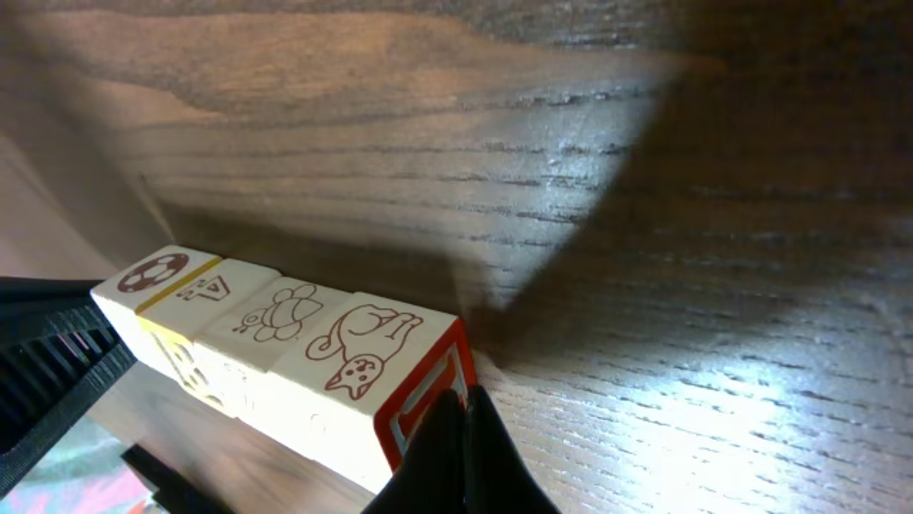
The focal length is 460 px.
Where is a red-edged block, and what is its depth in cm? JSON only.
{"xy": [445, 371], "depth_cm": 9.7}
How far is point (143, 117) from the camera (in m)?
0.13
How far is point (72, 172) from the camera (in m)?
0.18
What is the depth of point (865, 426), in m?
0.06
